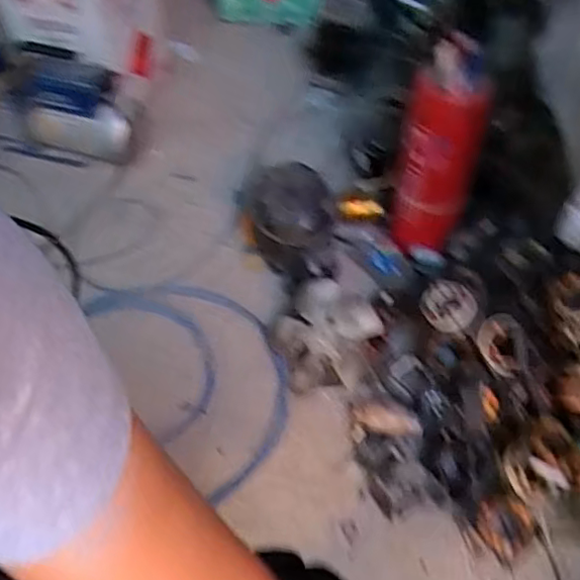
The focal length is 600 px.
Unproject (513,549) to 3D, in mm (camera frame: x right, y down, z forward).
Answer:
(299, 347, 806)

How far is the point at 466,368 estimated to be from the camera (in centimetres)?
94.7

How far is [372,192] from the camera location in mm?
1204

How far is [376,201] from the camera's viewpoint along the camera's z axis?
3.957 ft

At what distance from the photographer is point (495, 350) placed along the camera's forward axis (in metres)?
0.914

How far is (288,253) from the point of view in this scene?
1.112m

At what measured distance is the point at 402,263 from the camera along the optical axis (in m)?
1.130

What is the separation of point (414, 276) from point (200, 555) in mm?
885

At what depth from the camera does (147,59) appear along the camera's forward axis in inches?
55.83

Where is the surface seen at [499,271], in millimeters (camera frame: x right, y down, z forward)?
(351, -31, 1010)

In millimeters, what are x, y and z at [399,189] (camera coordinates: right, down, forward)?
(205, -188, 1124)

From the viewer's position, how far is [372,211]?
1.222 metres

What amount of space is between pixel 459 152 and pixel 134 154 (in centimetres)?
72.9

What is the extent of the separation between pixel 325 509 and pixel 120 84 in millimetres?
969

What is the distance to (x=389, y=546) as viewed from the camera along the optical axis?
0.835 metres

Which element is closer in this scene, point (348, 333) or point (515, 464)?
point (515, 464)

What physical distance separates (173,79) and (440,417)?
3.320ft

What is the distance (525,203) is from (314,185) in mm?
439

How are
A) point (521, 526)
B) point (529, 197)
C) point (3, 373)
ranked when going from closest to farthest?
point (3, 373)
point (521, 526)
point (529, 197)

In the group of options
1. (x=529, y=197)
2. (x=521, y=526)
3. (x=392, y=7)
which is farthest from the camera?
(x=392, y=7)

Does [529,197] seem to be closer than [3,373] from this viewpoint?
No

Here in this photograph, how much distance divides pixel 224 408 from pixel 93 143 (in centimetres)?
68.4

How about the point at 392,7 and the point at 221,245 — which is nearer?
the point at 221,245
